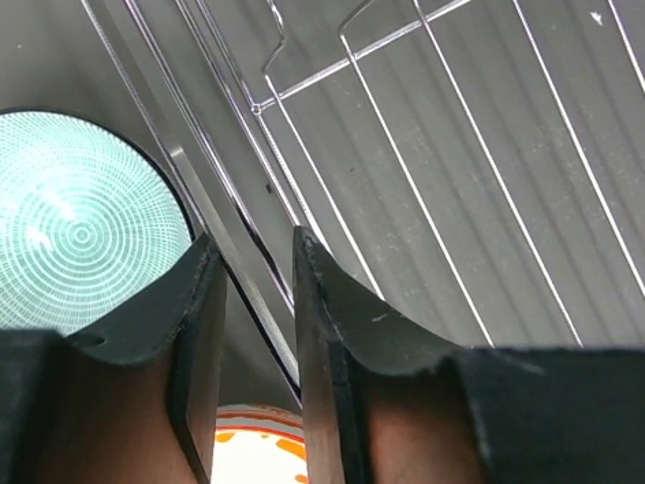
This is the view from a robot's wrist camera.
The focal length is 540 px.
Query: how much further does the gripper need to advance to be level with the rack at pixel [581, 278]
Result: 31 mm
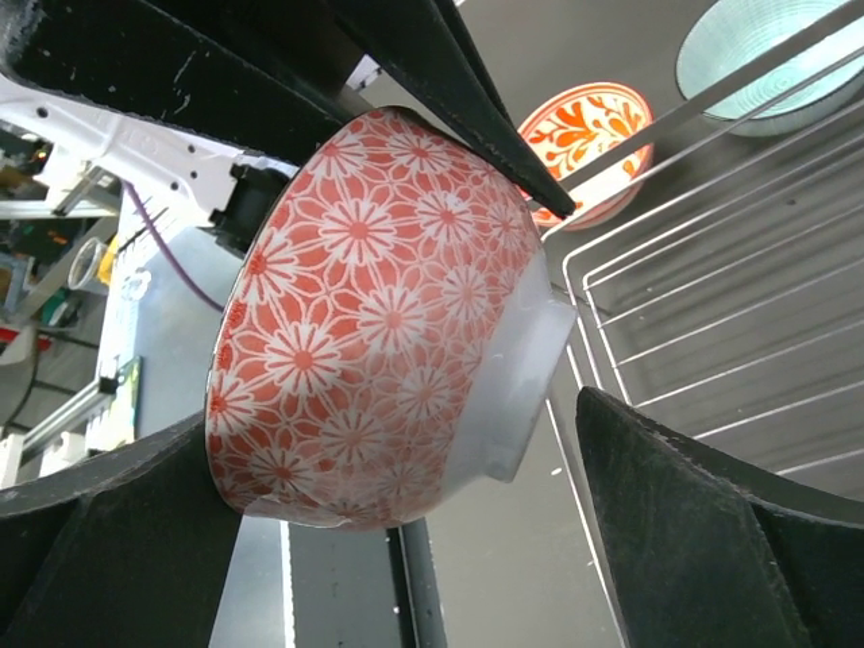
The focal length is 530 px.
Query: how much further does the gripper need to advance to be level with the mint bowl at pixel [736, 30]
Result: 300 mm
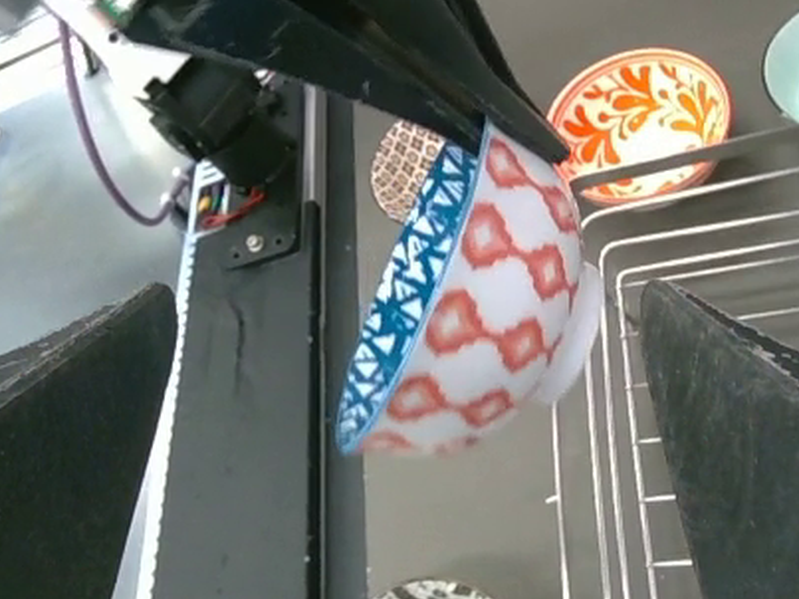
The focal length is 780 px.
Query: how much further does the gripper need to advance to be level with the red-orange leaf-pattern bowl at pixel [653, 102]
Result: 298 mm
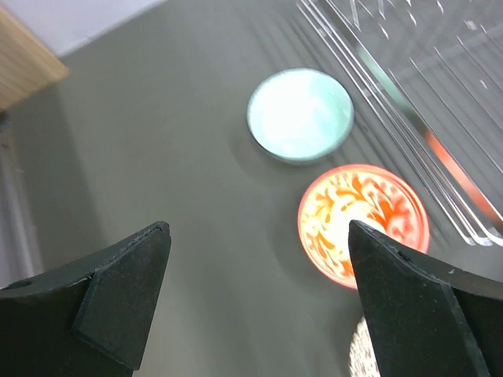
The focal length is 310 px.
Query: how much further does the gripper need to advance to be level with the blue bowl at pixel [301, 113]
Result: 231 mm
